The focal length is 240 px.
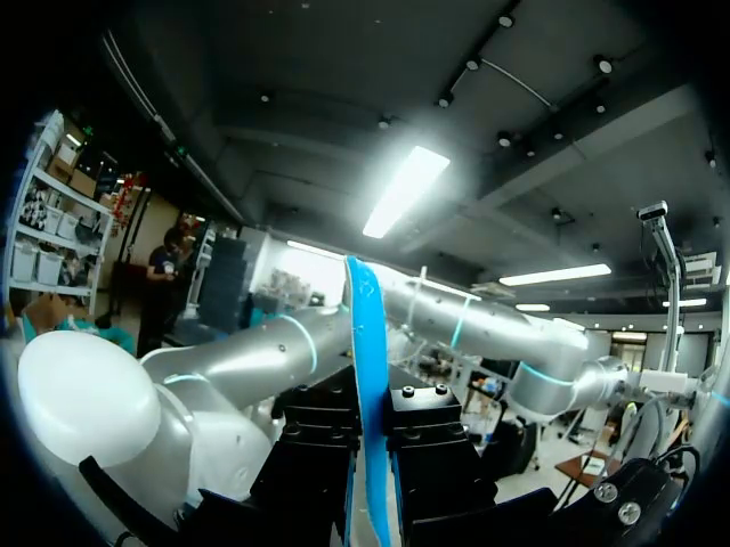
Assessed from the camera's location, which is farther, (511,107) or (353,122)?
(353,122)

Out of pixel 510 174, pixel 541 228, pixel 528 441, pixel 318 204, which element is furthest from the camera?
pixel 318 204

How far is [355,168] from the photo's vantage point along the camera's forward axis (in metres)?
3.403

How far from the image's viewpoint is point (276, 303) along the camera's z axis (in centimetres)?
183.9

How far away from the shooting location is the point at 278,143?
2.540 m

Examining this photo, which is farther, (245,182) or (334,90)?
(245,182)

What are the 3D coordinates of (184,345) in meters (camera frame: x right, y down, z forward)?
(-1.226, 0.407, 1.143)

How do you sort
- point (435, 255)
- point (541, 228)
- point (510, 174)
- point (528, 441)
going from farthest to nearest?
point (435, 255), point (541, 228), point (510, 174), point (528, 441)

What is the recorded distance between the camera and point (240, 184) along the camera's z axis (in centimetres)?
383.1

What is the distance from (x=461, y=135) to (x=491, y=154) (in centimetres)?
43.8

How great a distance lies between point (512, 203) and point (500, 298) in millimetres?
4292

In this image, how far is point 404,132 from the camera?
237.7cm

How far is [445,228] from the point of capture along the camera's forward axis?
3989 mm

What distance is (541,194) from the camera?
259.6cm

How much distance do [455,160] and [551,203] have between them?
1.598 m

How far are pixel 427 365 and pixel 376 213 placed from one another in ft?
8.501

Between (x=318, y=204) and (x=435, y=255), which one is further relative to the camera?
(x=435, y=255)

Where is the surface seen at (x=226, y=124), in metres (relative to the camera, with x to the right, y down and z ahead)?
(-1.939, -2.051, 2.176)

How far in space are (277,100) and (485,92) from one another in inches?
89.41

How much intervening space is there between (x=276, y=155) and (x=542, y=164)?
12.476ft

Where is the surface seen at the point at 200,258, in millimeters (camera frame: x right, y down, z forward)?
(-2856, -395, 3155)

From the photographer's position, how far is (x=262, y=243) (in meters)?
5.876

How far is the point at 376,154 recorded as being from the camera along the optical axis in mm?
2575
